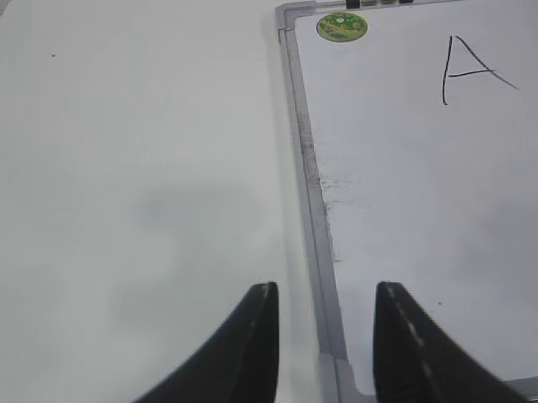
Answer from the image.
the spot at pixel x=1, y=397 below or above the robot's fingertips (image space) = Below.
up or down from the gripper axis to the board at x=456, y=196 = Down.
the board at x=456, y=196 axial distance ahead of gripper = 0.255 m.
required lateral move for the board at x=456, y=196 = Right.
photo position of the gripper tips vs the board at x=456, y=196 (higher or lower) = Lower.
